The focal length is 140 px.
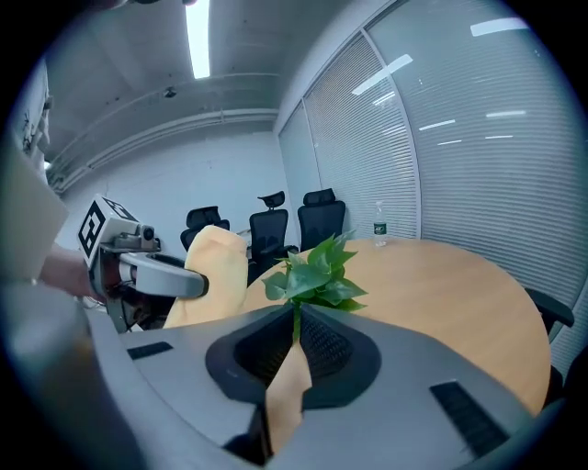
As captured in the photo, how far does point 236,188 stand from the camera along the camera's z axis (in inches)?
95.23

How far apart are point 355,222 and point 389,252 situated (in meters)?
0.749

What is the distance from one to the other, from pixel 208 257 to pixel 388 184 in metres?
1.143

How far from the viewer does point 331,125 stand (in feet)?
3.907

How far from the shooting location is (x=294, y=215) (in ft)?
8.727

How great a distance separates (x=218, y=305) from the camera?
132mm

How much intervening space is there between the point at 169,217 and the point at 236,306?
3012 mm

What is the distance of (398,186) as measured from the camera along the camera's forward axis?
2.677 ft

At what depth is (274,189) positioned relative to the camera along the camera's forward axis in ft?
8.680

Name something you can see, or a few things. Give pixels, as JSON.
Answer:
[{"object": "plant", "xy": [314, 271]}]

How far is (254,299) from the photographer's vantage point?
1.492 ft

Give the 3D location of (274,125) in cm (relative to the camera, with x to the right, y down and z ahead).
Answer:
(-45.9, -221.1, 236.1)

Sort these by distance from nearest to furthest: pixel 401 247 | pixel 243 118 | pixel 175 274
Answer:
pixel 175 274 → pixel 401 247 → pixel 243 118

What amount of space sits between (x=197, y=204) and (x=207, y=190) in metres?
0.307

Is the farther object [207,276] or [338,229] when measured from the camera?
[338,229]

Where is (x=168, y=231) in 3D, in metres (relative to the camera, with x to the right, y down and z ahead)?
(-2.410, -0.051, 2.058)

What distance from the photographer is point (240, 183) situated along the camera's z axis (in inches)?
95.57

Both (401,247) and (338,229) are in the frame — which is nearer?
(401,247)
